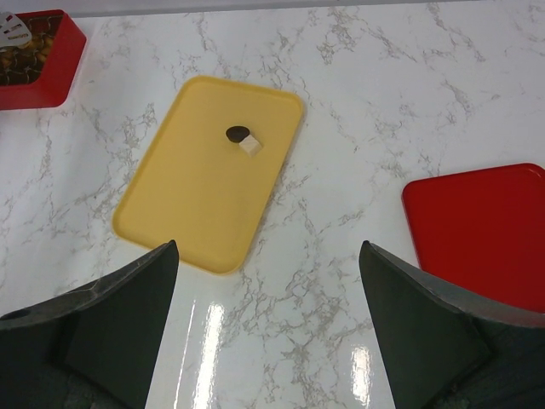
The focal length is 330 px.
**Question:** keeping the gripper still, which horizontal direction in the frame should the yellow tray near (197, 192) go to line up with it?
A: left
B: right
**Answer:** B: right

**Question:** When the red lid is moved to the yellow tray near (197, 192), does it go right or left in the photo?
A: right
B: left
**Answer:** B: left

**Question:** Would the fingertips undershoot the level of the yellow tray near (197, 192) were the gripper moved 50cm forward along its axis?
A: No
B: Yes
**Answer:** A: No

